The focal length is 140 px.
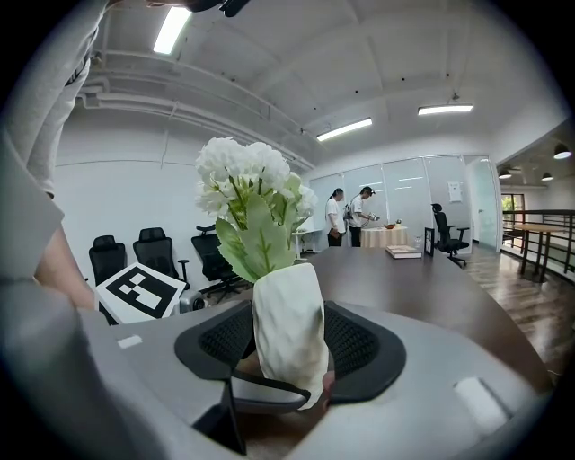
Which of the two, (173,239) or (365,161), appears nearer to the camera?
(173,239)

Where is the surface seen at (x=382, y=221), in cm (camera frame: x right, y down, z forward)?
(235.1, -29.6, 297.2)

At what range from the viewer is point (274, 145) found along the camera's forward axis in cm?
255.7

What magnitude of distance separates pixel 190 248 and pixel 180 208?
61.4cm

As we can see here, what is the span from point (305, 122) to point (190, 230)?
350.6 centimetres

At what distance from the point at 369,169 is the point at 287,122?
94.88 inches

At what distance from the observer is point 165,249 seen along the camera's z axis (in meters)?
1.347

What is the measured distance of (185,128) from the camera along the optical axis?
5.339ft

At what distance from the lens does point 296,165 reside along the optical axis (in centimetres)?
401.0

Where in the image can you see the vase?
(290,338)

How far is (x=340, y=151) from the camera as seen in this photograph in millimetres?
3418

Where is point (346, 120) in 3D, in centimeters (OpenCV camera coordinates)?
(152.2, -292.5, 276.4)

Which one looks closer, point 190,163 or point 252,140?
point 190,163

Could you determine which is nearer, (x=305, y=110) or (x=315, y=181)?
(x=305, y=110)

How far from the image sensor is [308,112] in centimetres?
263.4

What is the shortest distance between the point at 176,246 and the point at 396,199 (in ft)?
14.615

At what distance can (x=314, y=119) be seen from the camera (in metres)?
2.681

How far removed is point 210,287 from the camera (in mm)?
1944
